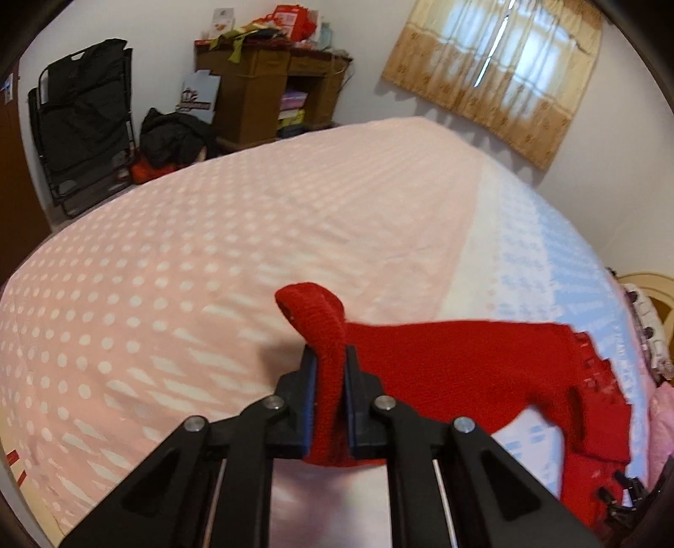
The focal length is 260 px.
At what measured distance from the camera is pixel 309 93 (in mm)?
1581

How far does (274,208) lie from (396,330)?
0.162 metres

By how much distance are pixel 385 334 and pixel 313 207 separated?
15.3cm

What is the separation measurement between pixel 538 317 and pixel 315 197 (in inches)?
14.08

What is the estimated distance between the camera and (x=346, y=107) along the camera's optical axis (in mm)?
1899

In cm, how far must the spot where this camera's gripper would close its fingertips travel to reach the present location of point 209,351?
7.3

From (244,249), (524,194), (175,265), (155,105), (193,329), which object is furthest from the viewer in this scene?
(155,105)

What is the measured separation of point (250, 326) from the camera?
16.1cm

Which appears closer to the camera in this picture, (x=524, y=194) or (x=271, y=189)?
(x=271, y=189)

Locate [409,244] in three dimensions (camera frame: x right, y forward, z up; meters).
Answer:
(0.090, 0.277, 0.048)

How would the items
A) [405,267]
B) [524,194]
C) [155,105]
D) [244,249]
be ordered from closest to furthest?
[244,249] → [405,267] → [524,194] → [155,105]

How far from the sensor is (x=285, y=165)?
311 millimetres

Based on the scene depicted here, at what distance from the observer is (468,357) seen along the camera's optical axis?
197 millimetres

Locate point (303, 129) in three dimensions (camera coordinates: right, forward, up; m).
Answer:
(-0.218, 1.846, 1.320)

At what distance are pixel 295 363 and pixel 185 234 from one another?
14.2cm

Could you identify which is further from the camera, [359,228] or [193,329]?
[359,228]

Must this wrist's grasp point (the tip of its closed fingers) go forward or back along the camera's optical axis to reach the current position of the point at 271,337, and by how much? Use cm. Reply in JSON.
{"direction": "forward", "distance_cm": 2.9}

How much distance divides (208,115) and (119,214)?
1517mm

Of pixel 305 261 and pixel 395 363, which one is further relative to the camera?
pixel 305 261

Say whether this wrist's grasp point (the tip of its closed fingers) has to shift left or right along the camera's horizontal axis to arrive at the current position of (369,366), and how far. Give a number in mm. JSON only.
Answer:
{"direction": "right", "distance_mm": 27}

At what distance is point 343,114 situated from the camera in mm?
1952

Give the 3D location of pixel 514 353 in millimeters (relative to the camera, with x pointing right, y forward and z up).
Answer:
(195, 214, -69)

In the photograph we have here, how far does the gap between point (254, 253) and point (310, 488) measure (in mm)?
172

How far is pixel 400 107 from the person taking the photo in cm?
169.5

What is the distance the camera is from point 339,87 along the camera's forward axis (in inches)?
66.97

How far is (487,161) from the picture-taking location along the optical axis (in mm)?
821

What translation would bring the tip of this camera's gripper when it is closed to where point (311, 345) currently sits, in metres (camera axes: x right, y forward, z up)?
(-0.007, -0.027, 0.011)
